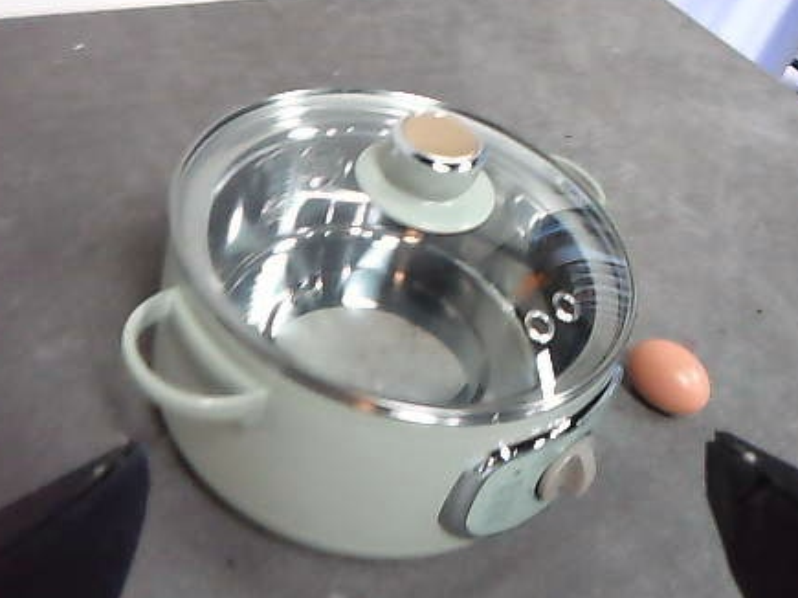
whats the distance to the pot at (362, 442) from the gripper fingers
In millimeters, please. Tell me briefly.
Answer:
218 mm in a straight line.
